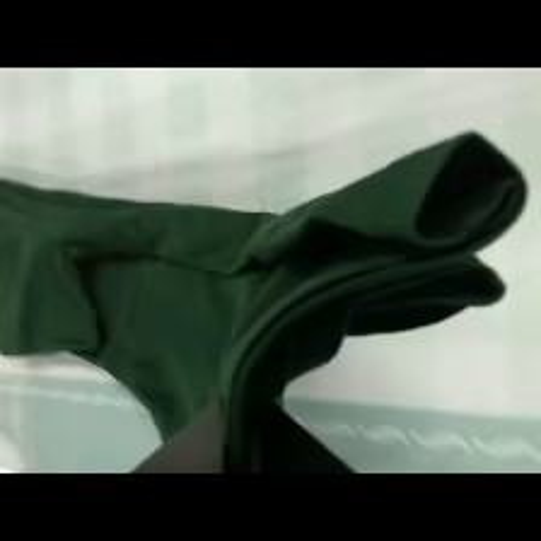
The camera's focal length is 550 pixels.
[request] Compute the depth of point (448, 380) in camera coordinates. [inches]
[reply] 12.2 inches.
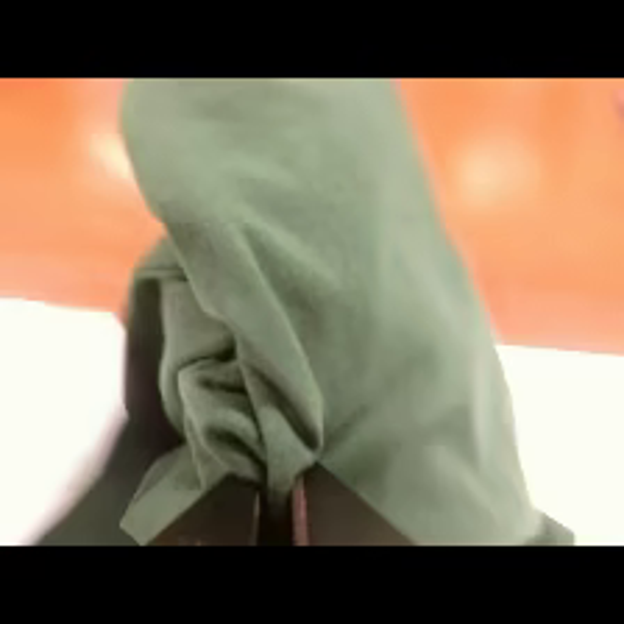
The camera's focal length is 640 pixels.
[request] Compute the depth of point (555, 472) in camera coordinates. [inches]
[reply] 21.1 inches.
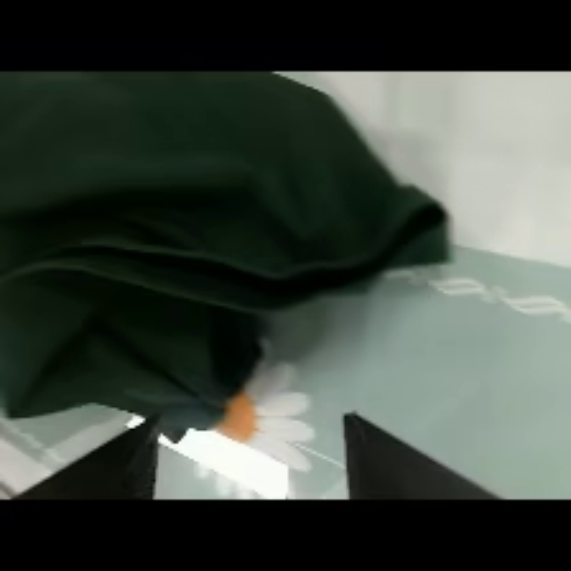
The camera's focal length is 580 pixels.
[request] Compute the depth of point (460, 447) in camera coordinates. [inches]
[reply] 11.7 inches.
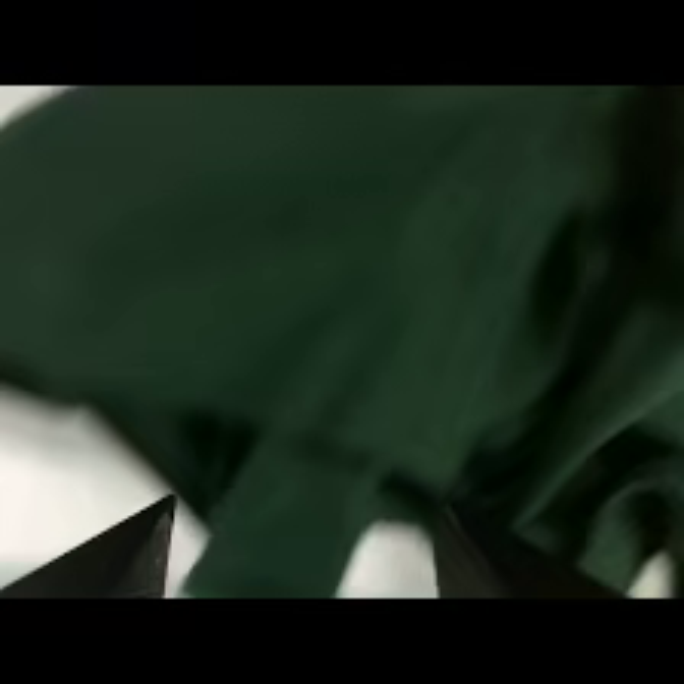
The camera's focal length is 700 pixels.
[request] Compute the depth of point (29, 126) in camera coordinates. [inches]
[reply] 9.6 inches.
